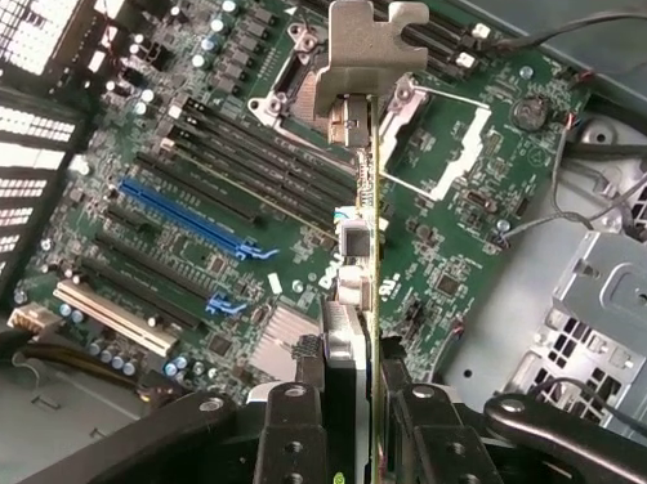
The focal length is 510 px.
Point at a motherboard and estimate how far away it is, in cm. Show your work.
Location: (187, 261)
Edge pixels: (103, 98), (492, 283)
Size in pixels = √((492 - 103)² + (283 - 98)²) = 431 px
True size ≈ 28.9 cm
Depth = focal length · true size / size in pixels = 510 · 28.9 / 431 = 34.2 cm
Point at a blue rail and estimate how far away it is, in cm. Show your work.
Location: (133, 189)
Edge pixels: (120, 186), (265, 258)
Size in pixels = √((265 - 120)² + (258 - 186)²) = 162 px
True size ≈ 10.9 cm
Depth = focal length · true size / size in pixels = 510 · 10.9 / 162 = 34.3 cm
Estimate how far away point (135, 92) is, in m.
0.341
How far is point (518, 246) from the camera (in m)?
0.348
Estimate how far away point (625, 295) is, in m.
0.252
